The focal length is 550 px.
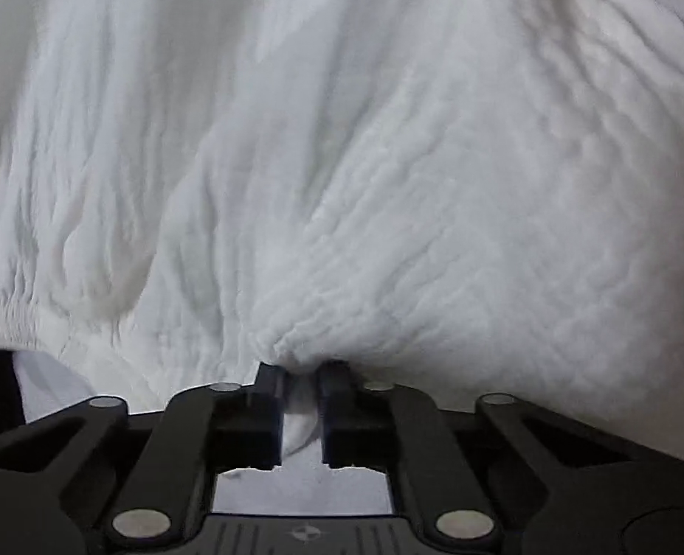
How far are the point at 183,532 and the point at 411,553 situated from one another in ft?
0.089

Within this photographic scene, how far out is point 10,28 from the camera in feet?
0.710

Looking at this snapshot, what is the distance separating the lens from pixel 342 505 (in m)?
0.162

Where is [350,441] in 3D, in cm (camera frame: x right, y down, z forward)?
(0.2, 3.1, 10.1)

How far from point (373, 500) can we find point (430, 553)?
0.334 ft

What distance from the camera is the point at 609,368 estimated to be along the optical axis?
10.4 centimetres

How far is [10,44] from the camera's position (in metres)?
0.221

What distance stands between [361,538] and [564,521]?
0.025 m

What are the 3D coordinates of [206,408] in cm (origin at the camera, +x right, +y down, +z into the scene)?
(-2.4, 2.4, 9.6)

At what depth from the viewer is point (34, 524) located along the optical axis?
5.5 centimetres

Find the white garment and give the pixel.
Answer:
[302, 72]

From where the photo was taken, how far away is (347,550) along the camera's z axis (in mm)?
59

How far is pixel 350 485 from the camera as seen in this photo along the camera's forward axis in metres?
0.158

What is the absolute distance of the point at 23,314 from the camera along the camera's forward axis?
0.255 m
